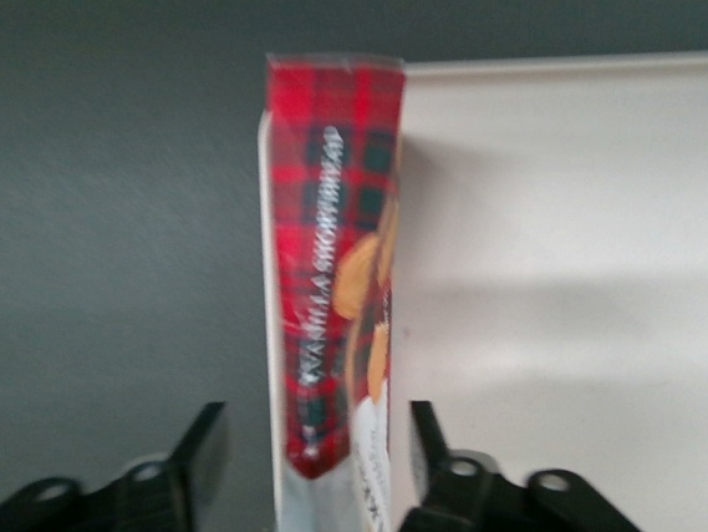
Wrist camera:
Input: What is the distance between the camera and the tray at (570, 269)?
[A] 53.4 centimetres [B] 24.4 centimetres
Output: B
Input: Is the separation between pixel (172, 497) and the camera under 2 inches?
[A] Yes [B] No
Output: B
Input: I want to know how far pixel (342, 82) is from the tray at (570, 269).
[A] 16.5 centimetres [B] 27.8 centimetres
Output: A
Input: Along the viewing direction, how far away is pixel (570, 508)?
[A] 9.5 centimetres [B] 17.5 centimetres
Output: A
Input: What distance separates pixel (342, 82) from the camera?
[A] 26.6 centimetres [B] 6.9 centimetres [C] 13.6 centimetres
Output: C
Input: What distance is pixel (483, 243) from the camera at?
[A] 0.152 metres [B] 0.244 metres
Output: B
